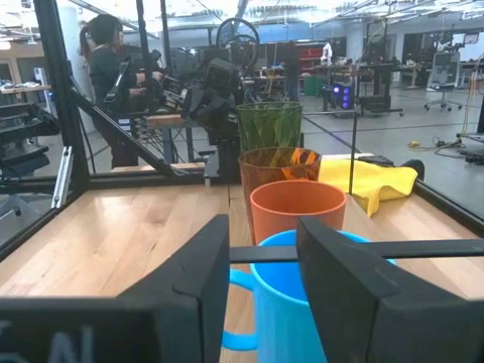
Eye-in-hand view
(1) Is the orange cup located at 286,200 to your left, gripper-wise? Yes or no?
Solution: no
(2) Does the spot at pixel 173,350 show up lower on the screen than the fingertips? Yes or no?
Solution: yes
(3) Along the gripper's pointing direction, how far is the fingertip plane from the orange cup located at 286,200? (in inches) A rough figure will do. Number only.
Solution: 8
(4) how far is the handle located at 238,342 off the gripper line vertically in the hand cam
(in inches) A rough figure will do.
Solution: down: 5
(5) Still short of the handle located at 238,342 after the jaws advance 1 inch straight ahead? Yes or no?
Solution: yes
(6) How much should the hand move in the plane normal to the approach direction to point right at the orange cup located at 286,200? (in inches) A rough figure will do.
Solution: right: 2 / down: 3
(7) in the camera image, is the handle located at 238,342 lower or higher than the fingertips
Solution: lower
